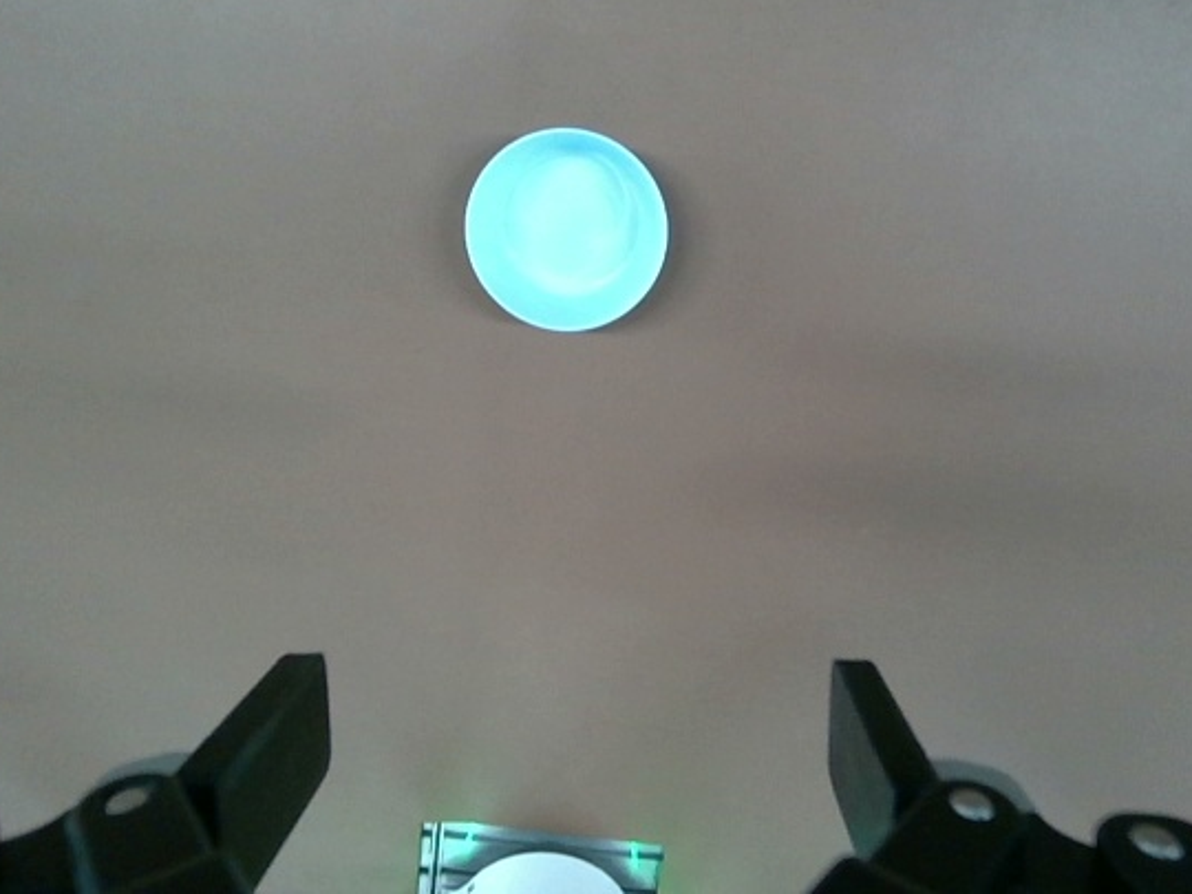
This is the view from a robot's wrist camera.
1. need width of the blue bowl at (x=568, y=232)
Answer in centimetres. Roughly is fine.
About 12 centimetres.
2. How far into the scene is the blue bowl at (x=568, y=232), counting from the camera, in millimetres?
About 545 millimetres.
